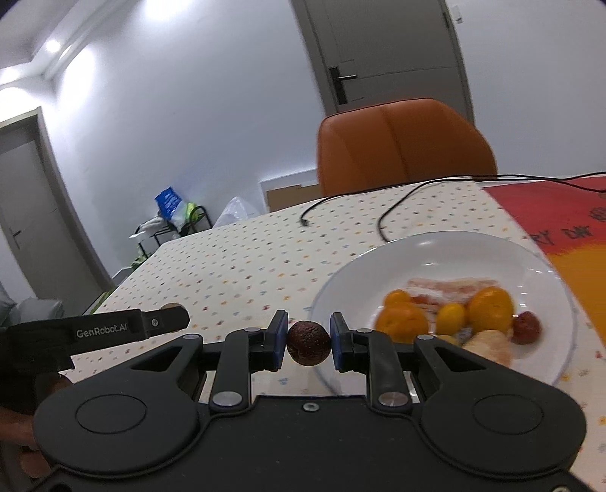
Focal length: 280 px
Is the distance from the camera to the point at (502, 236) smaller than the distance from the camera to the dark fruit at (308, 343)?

no

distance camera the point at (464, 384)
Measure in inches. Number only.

2.3

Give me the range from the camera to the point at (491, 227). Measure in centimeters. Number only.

31.3

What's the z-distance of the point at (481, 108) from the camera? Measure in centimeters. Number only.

122.7

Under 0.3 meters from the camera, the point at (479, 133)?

no

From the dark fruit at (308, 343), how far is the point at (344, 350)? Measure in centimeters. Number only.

2.5

